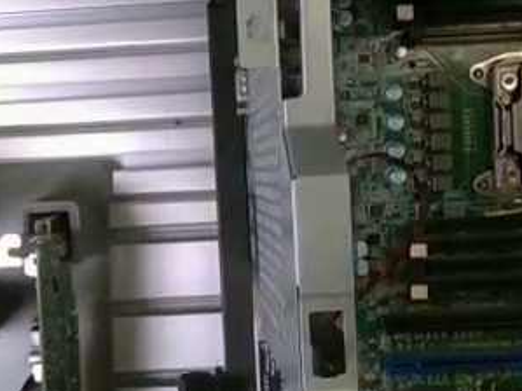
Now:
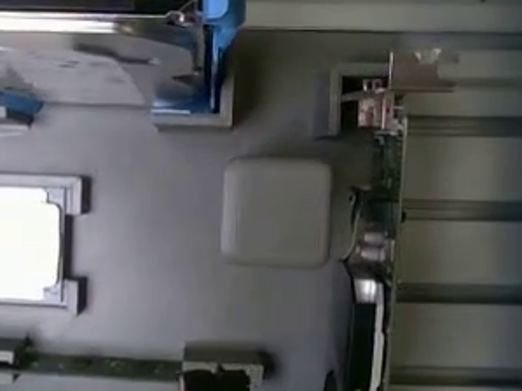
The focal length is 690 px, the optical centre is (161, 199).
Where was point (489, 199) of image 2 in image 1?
[189, 295]
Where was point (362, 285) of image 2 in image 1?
out of view
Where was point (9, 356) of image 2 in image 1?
out of view
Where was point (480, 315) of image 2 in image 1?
out of view
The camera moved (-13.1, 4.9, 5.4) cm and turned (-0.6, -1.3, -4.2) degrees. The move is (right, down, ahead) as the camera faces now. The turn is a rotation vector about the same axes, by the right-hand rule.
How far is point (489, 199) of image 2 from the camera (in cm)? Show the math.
Same point in image 1: (189, 295)
Lens distortion: small
Corrected for the turn = (189, 295) rotated by (0.6, 1.3, 4.2) degrees = (198, 290)
Disparity in x = 198 − 489 = -291 px
Pixels from centre = 198 − 161 = 37 px
Depth = (focal length × move right − pixels from centre × move ahead) / disparity = (690 × (-13.1) − 37 × 5.4) / (-291) = (-9039 − 199.8) / (-291) = -9238.8 / (-291) = 31.7 cm
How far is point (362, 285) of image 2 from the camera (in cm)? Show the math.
Same point in image 1: out of view, so can't triangulate
Depth ≈ 24.7 cm
